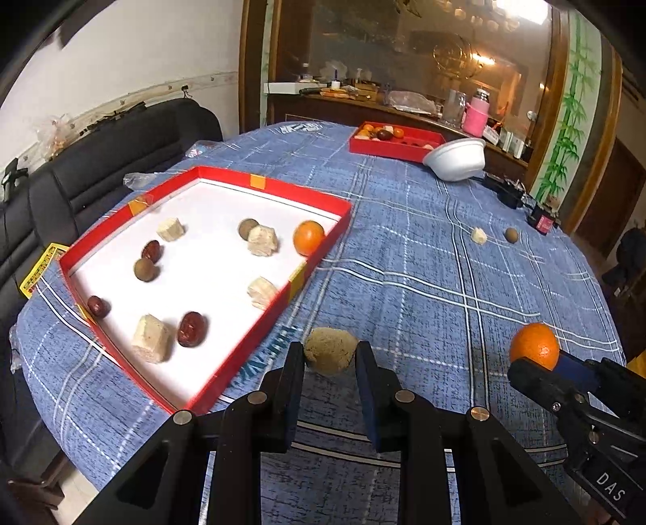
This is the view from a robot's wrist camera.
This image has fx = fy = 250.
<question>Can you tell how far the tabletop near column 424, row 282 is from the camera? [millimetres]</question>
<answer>Roughly 232 millimetres.</answer>
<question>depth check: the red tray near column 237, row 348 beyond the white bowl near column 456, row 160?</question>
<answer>Nope</answer>
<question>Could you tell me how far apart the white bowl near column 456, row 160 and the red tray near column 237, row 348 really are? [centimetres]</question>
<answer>Roughly 46.8 centimetres in a straight line.</answer>
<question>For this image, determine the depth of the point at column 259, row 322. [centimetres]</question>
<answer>Depth: 15.8 centimetres.</answer>
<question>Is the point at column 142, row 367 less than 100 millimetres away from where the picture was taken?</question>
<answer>Nope</answer>
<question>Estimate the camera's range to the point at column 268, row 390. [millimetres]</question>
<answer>Close to 86 millimetres.</answer>
